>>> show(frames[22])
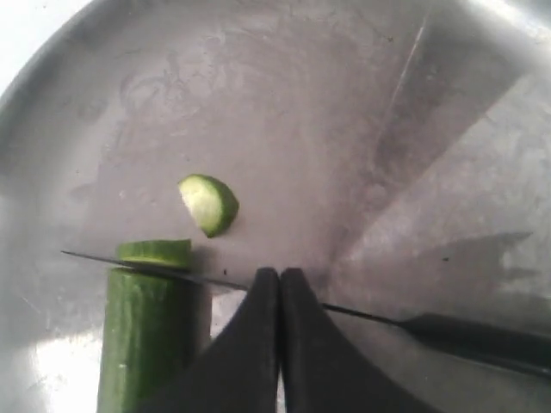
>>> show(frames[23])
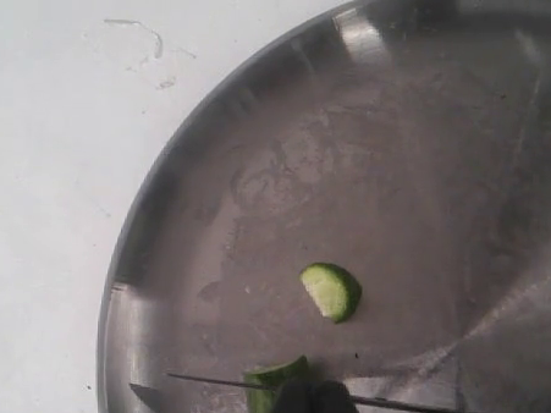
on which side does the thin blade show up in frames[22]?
left
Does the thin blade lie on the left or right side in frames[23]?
right
